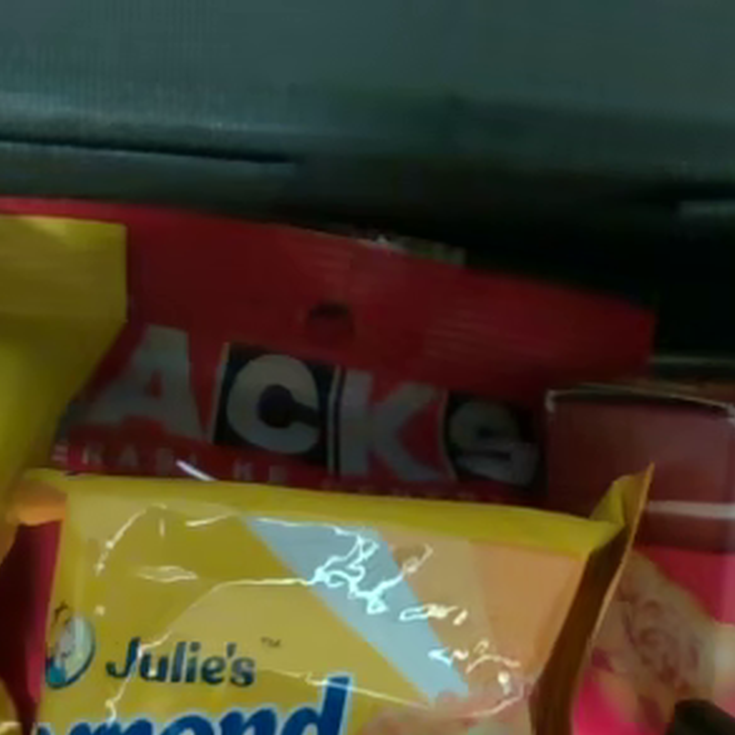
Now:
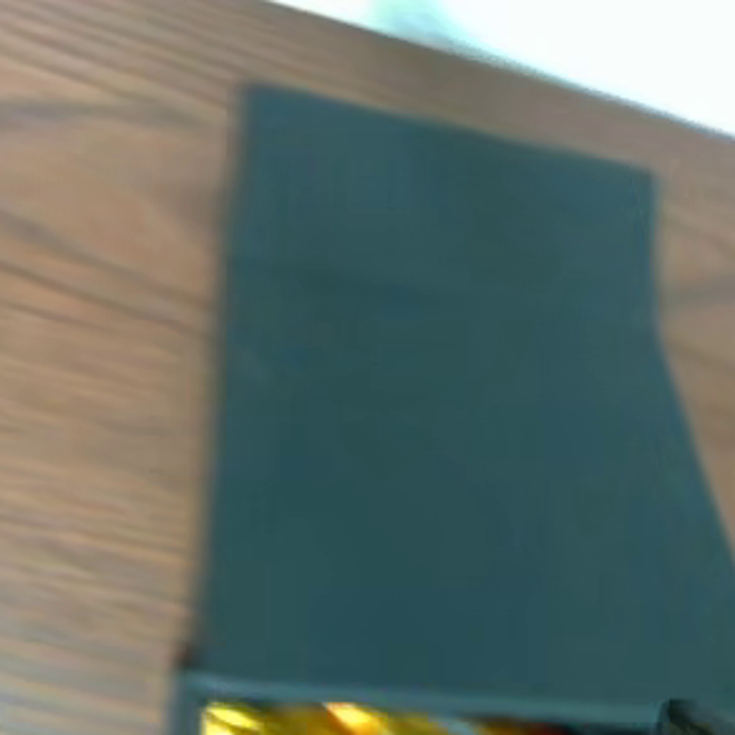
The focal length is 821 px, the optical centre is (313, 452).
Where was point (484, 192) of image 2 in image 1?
out of view
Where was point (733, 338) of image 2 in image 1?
out of view
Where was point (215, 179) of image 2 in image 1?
out of view
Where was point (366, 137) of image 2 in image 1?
out of view
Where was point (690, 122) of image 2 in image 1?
out of view
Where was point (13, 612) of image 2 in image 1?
out of view
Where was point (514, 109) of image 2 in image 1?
out of view
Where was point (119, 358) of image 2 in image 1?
out of view
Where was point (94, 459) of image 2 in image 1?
out of view
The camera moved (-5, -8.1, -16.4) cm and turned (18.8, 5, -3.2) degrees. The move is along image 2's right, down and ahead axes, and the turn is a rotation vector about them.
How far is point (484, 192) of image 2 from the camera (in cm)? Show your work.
Match in image 1: out of view, so can't triangulate
Estimated depth ≈ 36.5 cm
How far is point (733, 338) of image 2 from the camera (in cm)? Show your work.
Match in image 1: out of view, so can't triangulate
Estimated depth ≈ 38.6 cm
